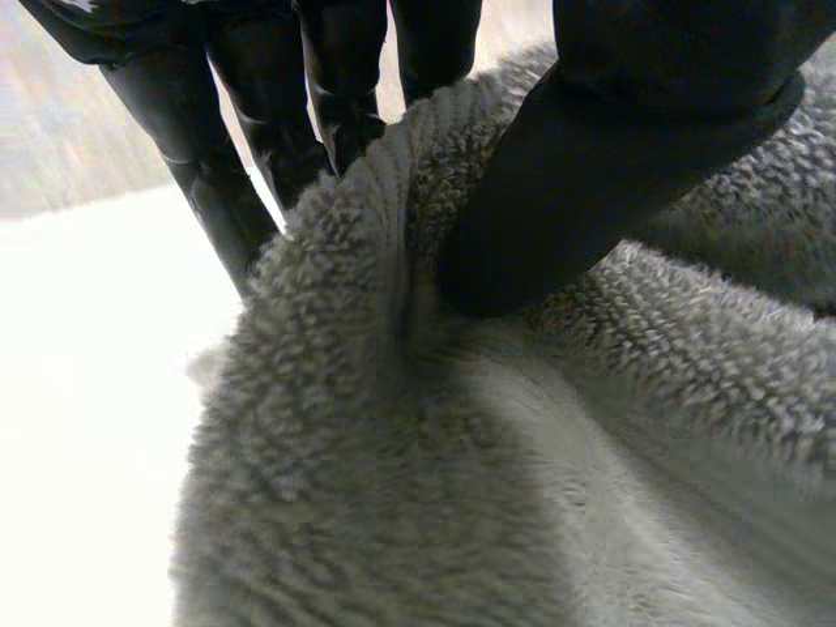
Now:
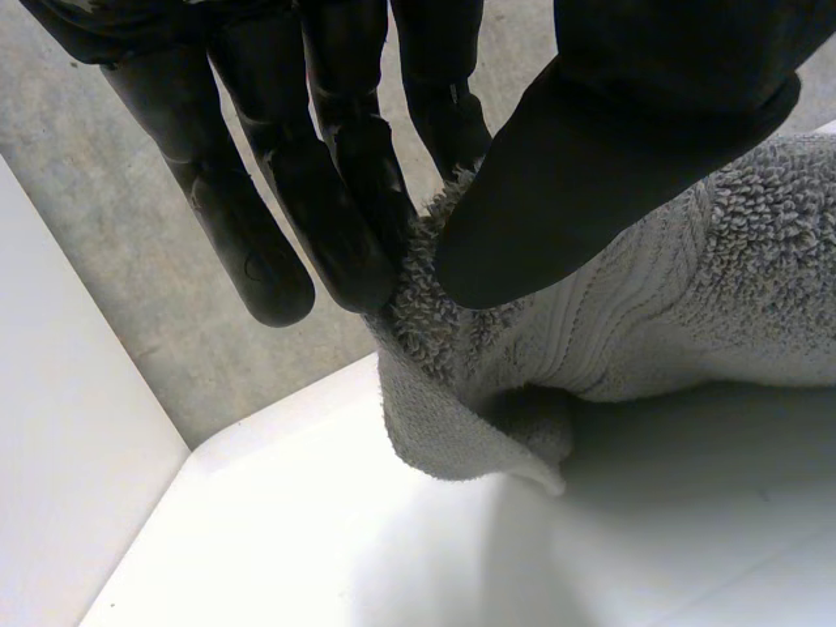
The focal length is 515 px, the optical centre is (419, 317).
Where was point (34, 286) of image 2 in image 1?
out of view
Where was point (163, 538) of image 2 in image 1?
out of view
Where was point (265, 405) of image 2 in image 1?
out of view
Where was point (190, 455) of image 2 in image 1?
out of view
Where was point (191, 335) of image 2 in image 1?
out of view
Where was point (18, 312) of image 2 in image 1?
out of view
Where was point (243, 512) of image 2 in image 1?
out of view
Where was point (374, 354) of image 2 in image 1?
[97, 204]
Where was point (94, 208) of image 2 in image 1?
out of view
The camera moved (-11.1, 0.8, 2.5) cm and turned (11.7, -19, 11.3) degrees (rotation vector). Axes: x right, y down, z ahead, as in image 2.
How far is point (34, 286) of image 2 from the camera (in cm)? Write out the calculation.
In image 1: out of view, so can't triangulate
Depth by eye: about 53.0 cm
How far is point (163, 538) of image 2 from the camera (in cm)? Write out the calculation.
In image 1: out of view, so can't triangulate
Depth by eye: about 45.1 cm
